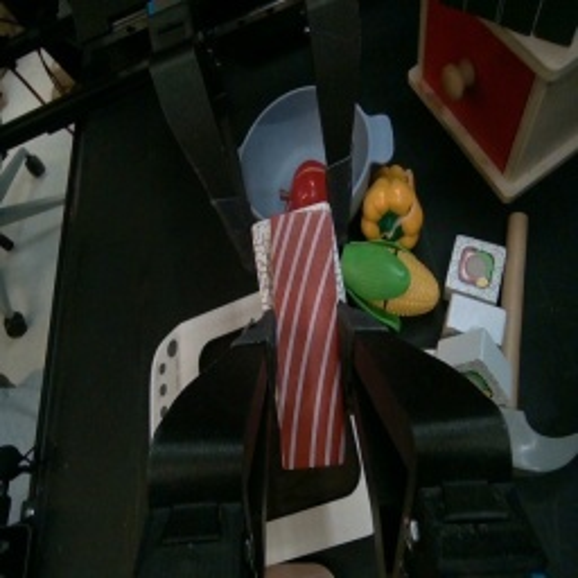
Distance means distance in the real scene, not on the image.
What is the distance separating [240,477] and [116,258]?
0.379 meters

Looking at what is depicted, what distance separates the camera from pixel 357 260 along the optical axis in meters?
0.288

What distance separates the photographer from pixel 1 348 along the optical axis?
1368 mm

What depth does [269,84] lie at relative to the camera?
1.421 feet

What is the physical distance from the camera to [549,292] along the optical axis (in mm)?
276

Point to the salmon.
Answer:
(305, 342)

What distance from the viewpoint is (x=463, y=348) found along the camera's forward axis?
0.784 ft

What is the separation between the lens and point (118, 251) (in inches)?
15.70

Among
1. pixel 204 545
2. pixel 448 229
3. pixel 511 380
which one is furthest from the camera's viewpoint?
pixel 448 229

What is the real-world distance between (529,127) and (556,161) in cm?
6.1

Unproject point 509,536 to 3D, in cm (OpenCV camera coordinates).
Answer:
(4.0, 3.4, 6.5)

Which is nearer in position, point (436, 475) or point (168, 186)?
point (436, 475)

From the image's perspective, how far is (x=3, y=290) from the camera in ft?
4.688

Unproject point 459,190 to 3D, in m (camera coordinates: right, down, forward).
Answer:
(0.156, -0.067, 0.326)

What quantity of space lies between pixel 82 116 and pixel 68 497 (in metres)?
0.396

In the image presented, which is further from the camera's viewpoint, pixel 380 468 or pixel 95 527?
pixel 95 527

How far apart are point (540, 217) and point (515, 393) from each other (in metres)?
0.129

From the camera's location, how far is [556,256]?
0.937 ft
